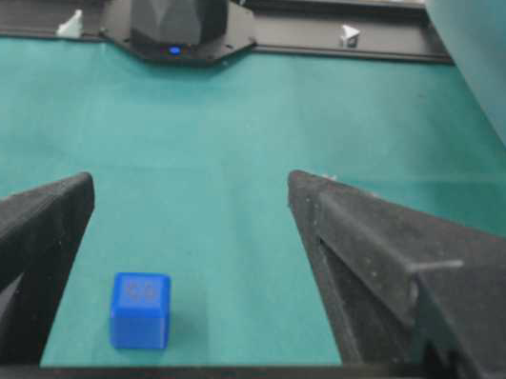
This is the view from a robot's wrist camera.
What's the actual width across the block (inches)? Just about 1.5 inches.
